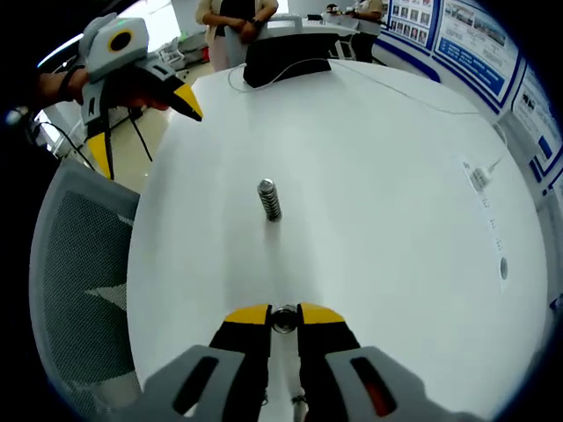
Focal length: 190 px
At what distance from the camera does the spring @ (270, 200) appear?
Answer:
159 millimetres
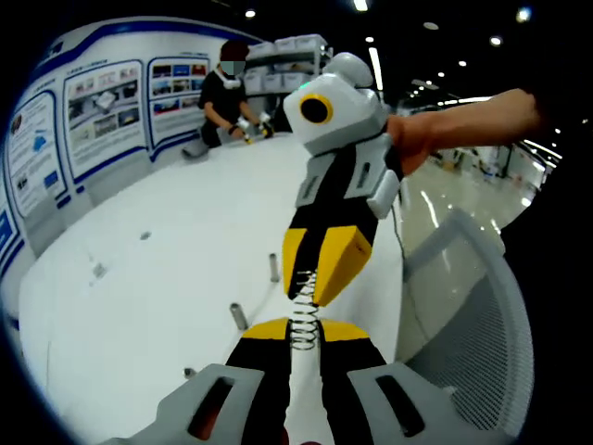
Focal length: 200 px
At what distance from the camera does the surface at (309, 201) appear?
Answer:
151 millimetres
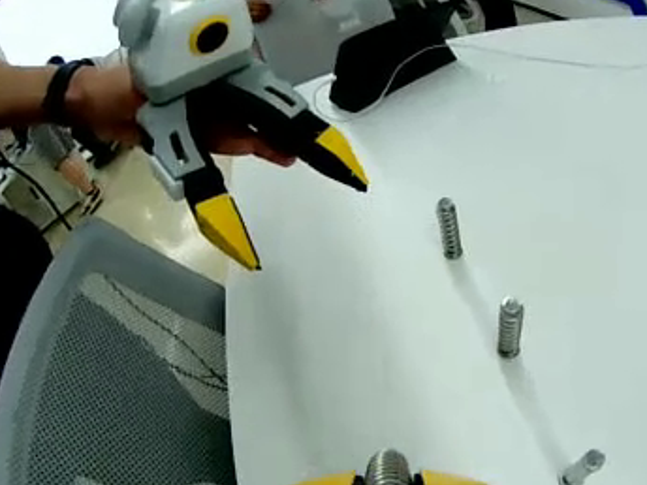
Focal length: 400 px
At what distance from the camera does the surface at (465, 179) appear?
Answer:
385 millimetres
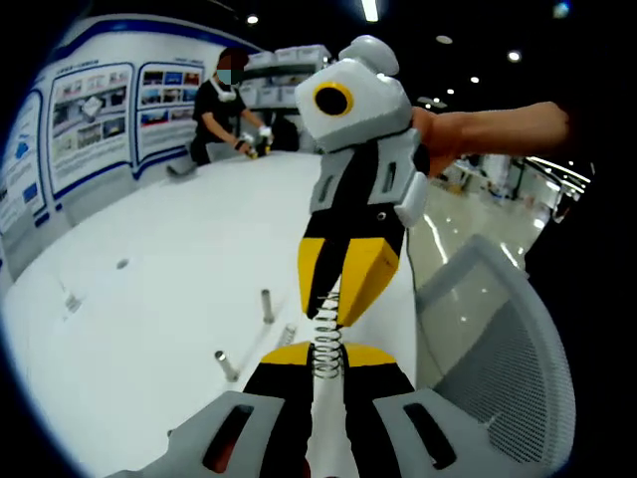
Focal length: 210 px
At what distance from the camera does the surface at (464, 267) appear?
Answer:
290 millimetres
